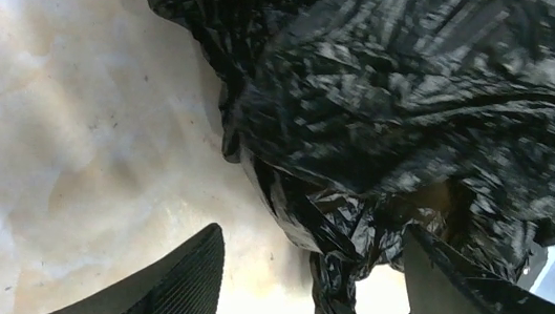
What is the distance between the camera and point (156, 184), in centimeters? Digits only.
16.2

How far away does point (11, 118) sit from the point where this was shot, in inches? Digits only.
5.2

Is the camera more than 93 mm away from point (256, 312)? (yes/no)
yes

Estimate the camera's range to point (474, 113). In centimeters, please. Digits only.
11.0

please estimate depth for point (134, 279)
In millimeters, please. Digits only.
99

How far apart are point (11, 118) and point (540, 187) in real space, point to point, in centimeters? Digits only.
14.9

